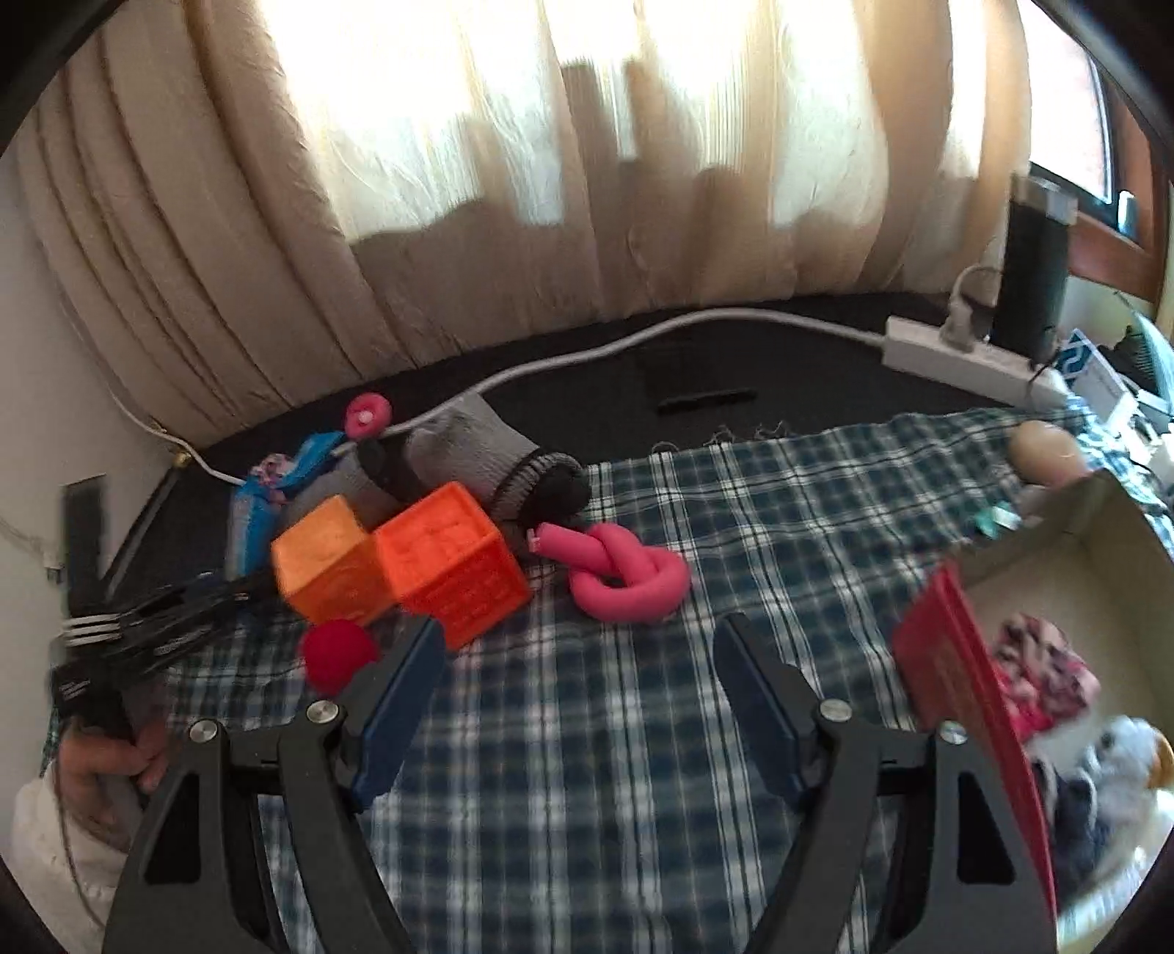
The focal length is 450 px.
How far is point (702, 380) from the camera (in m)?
0.32
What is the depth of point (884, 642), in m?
0.16
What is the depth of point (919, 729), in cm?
12.8
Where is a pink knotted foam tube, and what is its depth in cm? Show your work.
Location: (624, 580)
Edges: (532, 536), (679, 607)
Apparent size = √((679 - 532)² + (607 - 536)²) = 163 px
Real size ≈ 7.3 cm
Distance from the camera = focal length × real size / apparent size = 450 × 7.3 / 163 = 20.2 cm
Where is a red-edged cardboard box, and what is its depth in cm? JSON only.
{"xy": [947, 661], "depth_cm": 11.5}
